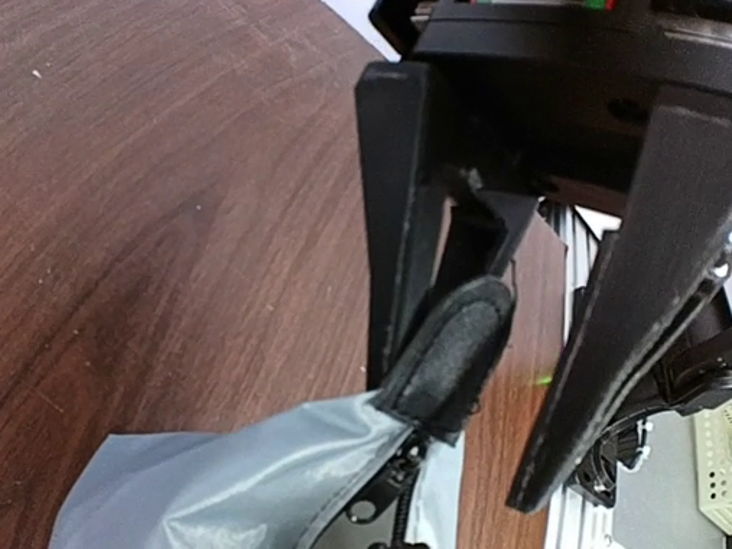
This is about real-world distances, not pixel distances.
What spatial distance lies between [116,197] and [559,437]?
189 mm

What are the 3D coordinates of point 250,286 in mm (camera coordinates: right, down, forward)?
(-52, 5, 213)

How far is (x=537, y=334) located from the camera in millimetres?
355

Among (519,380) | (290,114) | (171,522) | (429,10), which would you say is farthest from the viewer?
(519,380)

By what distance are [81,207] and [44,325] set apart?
0.053 metres

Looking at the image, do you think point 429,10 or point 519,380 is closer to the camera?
point 429,10

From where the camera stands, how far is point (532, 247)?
1.345 ft

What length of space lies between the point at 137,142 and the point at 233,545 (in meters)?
0.187

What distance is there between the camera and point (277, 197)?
0.807ft

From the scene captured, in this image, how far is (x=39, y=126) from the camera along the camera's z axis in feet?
0.572

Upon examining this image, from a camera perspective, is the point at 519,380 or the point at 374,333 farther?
the point at 519,380

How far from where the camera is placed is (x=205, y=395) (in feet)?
0.587

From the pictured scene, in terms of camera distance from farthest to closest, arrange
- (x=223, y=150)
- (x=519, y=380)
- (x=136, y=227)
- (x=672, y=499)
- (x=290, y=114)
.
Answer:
(x=672, y=499) > (x=519, y=380) > (x=290, y=114) > (x=223, y=150) > (x=136, y=227)

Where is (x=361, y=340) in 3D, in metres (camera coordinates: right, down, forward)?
(-0.002, 0.033, 0.242)

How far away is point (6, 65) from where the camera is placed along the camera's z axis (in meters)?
0.172

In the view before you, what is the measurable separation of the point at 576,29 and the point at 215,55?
0.796 ft

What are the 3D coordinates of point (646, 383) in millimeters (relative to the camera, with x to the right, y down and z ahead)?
(210, 79, 317)

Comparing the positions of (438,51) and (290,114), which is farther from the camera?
(290,114)

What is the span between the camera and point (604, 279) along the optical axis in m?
0.069

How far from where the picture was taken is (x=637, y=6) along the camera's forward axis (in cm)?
6.7

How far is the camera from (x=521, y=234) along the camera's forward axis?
0.129 metres

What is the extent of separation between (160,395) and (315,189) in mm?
142

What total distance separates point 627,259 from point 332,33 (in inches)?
13.66
